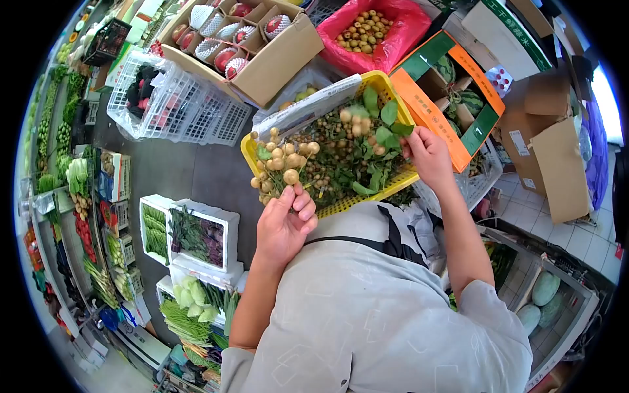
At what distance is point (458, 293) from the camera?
0.330m

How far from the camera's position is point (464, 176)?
89.3 centimetres

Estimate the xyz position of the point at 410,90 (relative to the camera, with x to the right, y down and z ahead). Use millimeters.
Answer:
(296, -358, 559)

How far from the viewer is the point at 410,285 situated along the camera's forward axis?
25.2 cm

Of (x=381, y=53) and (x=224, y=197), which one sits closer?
(x=381, y=53)

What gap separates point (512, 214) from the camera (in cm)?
91.1

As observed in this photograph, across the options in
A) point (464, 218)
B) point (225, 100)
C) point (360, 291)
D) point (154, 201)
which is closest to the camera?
point (360, 291)

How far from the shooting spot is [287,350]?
189 mm

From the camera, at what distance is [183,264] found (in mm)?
1331

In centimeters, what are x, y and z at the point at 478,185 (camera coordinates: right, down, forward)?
(91.0, -7.3, 91.0)

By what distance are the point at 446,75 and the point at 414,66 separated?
7.14 inches

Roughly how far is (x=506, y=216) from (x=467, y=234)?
1.161 m

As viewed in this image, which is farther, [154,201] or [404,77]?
[154,201]

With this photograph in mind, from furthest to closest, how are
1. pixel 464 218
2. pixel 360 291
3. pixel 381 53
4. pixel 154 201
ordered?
pixel 154 201
pixel 381 53
pixel 464 218
pixel 360 291

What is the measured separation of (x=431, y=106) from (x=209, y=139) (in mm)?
1219

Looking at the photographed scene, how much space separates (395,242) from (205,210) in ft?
4.710

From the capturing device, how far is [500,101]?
527mm

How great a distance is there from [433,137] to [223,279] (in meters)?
1.516

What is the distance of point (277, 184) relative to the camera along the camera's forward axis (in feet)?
1.079

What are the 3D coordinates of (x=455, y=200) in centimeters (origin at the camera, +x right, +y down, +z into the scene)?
(24.1, 0.6, 30.4)

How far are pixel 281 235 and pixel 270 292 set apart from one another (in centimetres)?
11.6

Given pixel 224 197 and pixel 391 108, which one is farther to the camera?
pixel 224 197

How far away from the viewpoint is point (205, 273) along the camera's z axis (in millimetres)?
1292
